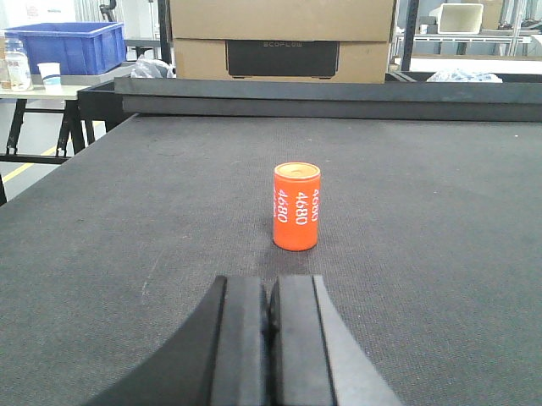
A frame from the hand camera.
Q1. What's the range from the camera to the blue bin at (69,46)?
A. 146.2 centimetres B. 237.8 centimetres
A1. A

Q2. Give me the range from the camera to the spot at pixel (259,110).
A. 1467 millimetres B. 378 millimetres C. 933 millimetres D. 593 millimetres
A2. C

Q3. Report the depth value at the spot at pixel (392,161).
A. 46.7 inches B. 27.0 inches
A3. B

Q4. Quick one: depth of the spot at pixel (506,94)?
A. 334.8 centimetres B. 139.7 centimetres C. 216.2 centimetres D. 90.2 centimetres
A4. D

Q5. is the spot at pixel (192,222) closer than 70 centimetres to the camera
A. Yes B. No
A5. A

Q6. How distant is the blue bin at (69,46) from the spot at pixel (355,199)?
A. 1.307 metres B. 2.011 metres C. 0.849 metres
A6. A

